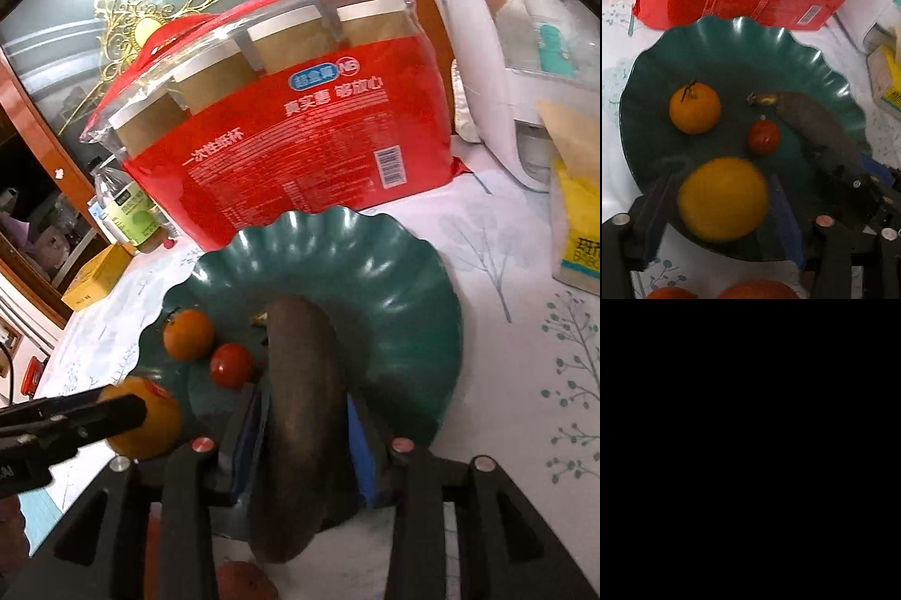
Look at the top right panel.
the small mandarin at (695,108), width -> 4.1 cm.
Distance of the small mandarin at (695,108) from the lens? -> 16.7 cm.
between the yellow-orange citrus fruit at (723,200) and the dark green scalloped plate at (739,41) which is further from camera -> The dark green scalloped plate.
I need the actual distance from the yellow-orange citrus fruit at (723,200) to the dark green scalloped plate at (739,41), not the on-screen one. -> 19.4 cm.
